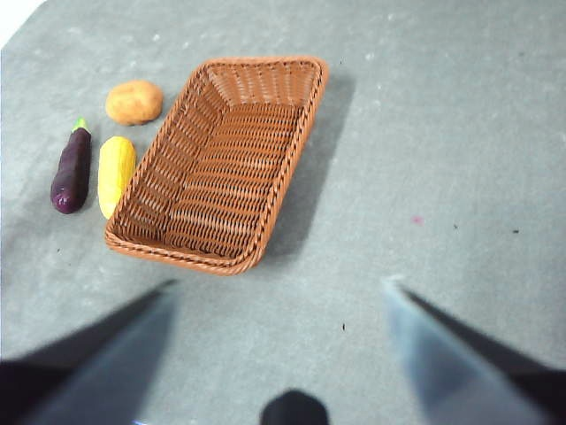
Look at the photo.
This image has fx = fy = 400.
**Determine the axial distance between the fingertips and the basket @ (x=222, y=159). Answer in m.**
0.385 m

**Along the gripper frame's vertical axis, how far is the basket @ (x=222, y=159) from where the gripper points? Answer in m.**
0.051 m down

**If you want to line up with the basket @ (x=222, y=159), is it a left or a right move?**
Left

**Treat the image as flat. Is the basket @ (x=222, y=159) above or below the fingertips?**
Above

